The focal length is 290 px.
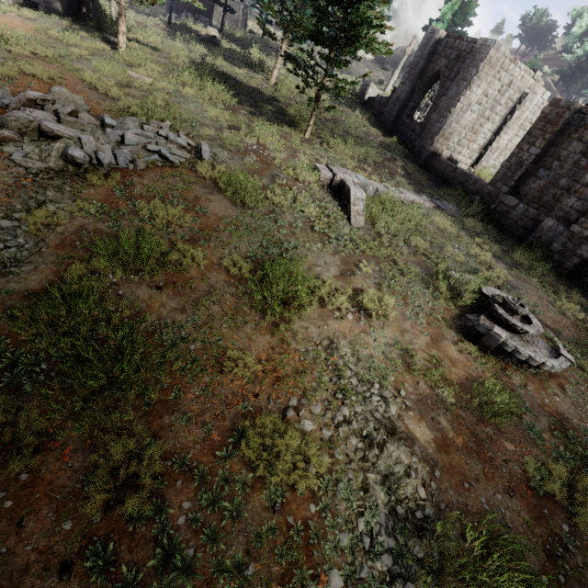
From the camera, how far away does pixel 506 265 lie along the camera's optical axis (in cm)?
1262

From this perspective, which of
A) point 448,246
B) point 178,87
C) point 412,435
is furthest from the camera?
point 178,87

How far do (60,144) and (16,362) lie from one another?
21.4 feet

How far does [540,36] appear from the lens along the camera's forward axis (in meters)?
72.4

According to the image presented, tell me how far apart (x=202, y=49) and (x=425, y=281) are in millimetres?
24259

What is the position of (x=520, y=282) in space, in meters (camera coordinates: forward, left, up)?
(11.69, -9.00, 0.46)

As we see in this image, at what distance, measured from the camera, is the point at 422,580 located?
4.38m

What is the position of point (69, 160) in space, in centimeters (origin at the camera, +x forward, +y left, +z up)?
(801, 612, 364)

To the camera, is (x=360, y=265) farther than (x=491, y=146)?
No

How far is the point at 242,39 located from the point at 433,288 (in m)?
37.6

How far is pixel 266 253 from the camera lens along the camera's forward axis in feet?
28.5

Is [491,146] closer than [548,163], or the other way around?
[548,163]

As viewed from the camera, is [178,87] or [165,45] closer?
[178,87]

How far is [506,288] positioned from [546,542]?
8246mm

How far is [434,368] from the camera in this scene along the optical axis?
23.6 feet

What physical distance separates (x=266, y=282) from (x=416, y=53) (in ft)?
75.0

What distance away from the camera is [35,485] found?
3973 millimetres

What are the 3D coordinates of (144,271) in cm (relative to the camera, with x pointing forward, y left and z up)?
(669, 340, 51)

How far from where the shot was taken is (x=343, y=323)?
770cm

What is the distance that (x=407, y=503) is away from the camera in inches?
199

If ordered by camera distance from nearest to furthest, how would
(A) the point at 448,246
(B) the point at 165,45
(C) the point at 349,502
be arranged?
(C) the point at 349,502 → (A) the point at 448,246 → (B) the point at 165,45

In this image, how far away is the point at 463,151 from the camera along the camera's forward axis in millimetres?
20812

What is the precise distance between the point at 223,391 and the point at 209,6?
5318 cm
